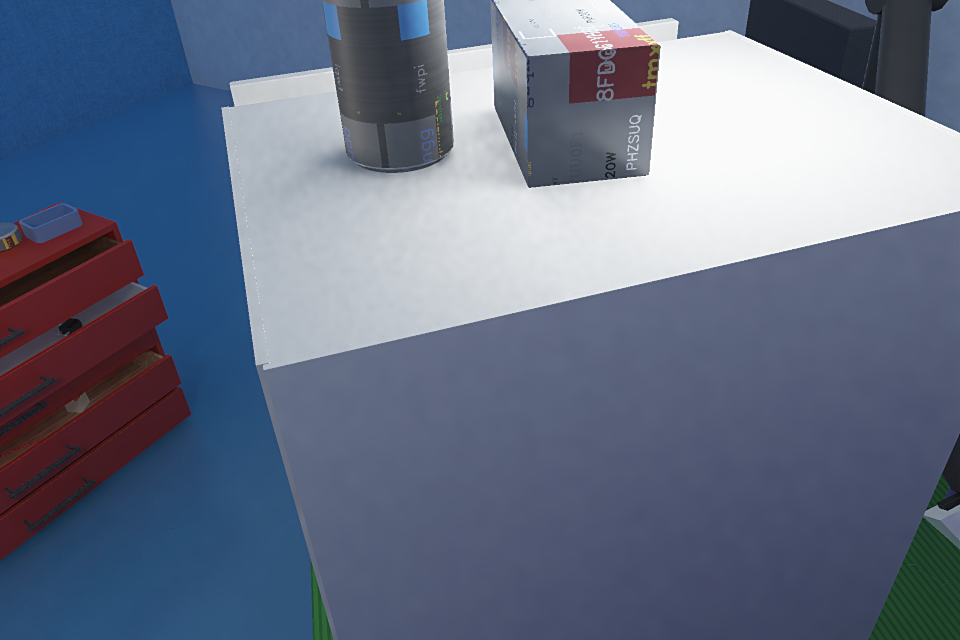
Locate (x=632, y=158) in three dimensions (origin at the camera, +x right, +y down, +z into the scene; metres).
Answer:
(0.084, -0.089, 0.422)

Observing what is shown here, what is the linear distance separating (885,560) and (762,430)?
23.0 centimetres

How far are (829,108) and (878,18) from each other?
0.464m

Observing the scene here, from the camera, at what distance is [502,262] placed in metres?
0.363

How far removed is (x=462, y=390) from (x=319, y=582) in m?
0.135

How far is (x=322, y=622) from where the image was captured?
2.715 ft

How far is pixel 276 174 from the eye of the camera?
0.455m

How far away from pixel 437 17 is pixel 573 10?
8.8 cm

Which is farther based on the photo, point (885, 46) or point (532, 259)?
point (885, 46)

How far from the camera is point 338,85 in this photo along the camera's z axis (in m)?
0.431

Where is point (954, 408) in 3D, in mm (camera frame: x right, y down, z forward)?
(299, 56, 482)

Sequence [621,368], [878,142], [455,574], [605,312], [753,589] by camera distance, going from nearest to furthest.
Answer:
1. [605,312]
2. [621,368]
3. [455,574]
4. [878,142]
5. [753,589]

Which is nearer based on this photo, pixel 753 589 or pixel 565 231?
pixel 565 231

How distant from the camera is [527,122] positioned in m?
0.402

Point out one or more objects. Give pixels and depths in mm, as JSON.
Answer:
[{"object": "box", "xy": [574, 89], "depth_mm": 395}]

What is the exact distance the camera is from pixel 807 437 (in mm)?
450

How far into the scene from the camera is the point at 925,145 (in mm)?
445

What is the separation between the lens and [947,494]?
89.1 centimetres
